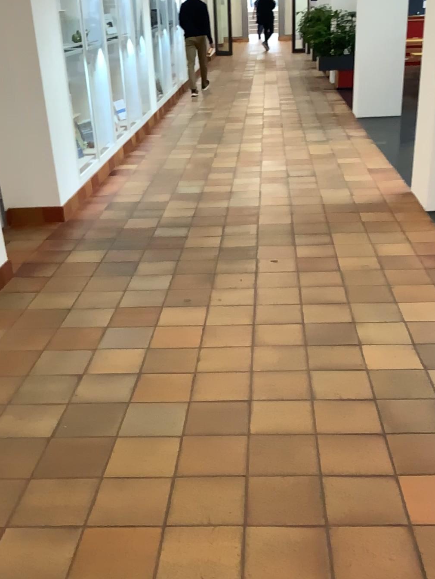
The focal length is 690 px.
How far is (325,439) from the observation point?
2.53 metres

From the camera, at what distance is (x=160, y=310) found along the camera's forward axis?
12.2ft

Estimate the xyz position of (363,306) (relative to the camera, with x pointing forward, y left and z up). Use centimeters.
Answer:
(362, -77, -9)

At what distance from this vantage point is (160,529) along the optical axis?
211 cm

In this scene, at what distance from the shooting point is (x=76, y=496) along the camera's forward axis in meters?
2.28

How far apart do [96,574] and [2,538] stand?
0.35 meters

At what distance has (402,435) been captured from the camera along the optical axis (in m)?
2.52

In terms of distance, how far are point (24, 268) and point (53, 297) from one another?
1.90ft

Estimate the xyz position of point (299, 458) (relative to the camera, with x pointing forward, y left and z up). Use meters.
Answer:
(2.43, -0.29, -0.60)

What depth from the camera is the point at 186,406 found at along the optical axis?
2.79m

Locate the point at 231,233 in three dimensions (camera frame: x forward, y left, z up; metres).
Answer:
(4.86, -0.10, 0.40)

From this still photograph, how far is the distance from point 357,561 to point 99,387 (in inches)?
56.0

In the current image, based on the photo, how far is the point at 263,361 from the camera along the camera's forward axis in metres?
3.11

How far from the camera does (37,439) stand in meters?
2.62

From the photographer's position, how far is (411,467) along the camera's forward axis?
2.33m

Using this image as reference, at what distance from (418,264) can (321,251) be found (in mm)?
619
